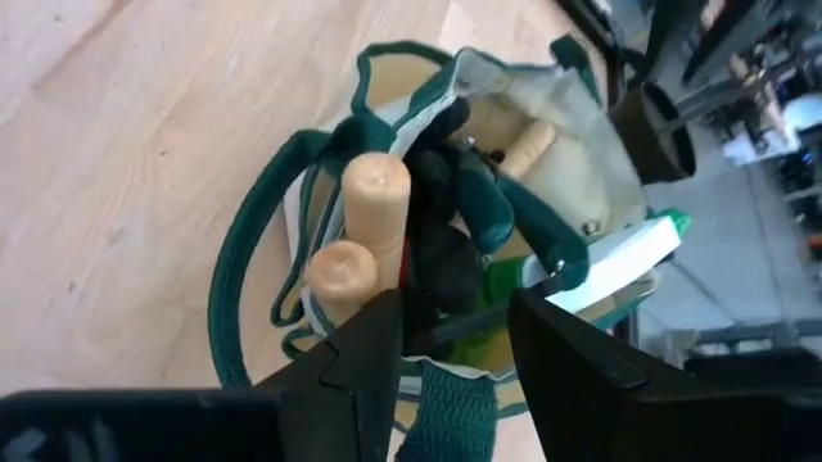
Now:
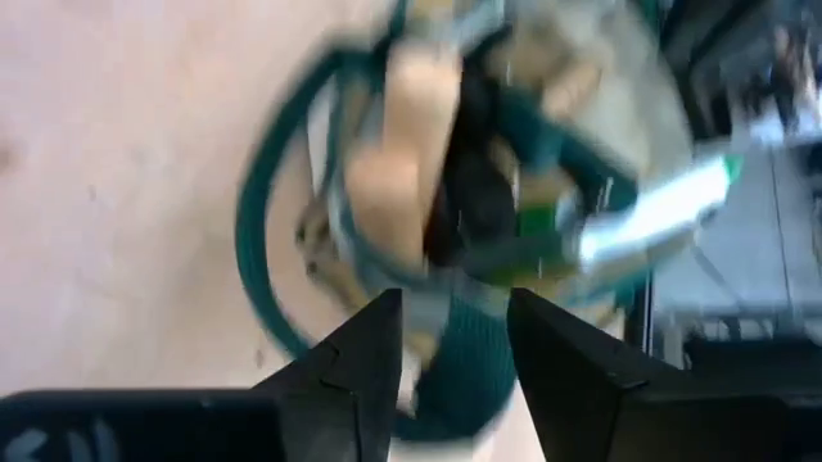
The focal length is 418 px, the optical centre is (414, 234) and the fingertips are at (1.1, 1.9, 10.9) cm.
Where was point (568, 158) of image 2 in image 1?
[526, 226]
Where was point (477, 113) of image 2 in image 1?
[439, 188]
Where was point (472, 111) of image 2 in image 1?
[434, 186]
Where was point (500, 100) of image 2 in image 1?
[459, 176]
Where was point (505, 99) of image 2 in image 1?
[463, 175]
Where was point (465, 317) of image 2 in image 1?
[441, 380]
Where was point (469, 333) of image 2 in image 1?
[446, 392]
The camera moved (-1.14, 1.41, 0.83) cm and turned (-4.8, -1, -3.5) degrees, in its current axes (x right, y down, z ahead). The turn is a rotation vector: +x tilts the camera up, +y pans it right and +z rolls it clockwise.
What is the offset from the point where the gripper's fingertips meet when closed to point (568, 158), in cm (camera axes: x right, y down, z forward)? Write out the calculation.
Match in image 1: (526, 226)
Lens distortion: small
With the camera's turn undone = (526, 226) rotated by (4.8, 1, 3.5) degrees = (536, 198)
Parallax in y = 198 − 158 = 40 px
Pixels from centre = 198 − 234 = -36 px
Depth = (focal length × move down − pixels from centre × move ahead) ÷ parallax = (418 × 1.41 − (-36) × 0.83) ÷ 40 = (589.38 − (-29.88)) ÷ 40 = 619.26 ÷ 40 = 15.5 cm
Right of the camera = (x − centre x) × depth ÷ focal length = (568 − 414) × 15.5 ÷ 418 = 5.7 cm
Down from the camera = (y − centre y) × depth ÷ focal length = (158 − 234) × 15.5 ÷ 418 = -2.8 cm
Offset = (right, down, depth) − fingertips = (5.7, -2.8, 15.5) − (1.1, 1.9, 10.9) = (4.6, -4.7, 4.6) cm
Would closing now pinch that exact spot? no
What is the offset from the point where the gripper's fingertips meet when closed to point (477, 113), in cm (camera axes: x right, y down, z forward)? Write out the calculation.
Match in image 1: (439, 188)
Lens distortion: small
With the camera's turn undone = (439, 188) rotated by (4.8, 1, 3.5) degrees = (451, 154)
Parallax in y = 154 − 113 = 41 px
Pixels from centre = 154 − 234 = -80 px
Depth = (focal length × move down − pixels from centre × move ahead) ÷ parallax = (418 × 1.41 − (-80) × 0.83) ÷ 41 = (589.38 − (-66.4)) ÷ 41 = 655.78 ÷ 41 = 16.0 cm
Right of the camera = (x − centre x) × depth ÷ focal length = (477 − 414) × 16.0 ÷ 418 = 2.4 cm
Down from the camera = (y − centre y) × depth ÷ focal length = (113 − 234) × 16.0 ÷ 418 = -4.6 cm
Offset = (right, down, depth) − fingertips = (2.4, -4.6, 16.0) − (1.1, 1.9, 10.9) = (1.3, -6.5, 5.1) cm
Would closing now pinch that exact spot? no
